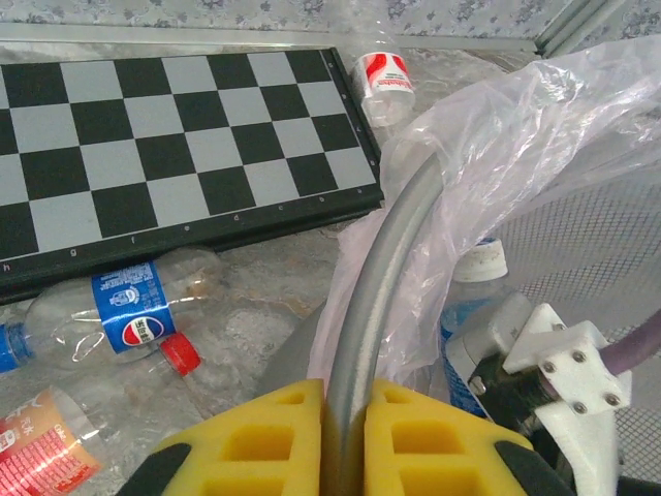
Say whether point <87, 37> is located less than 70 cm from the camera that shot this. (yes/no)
yes
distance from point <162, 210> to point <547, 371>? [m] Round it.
About 0.28 m, straight-line.
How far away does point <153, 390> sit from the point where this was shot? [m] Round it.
0.30 m from the camera.
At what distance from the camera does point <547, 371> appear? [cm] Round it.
Point <547, 371> sits about 14 cm away.
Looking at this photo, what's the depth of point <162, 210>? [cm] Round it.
Around 32 cm.
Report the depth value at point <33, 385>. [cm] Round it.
Somewhere near 29 cm.
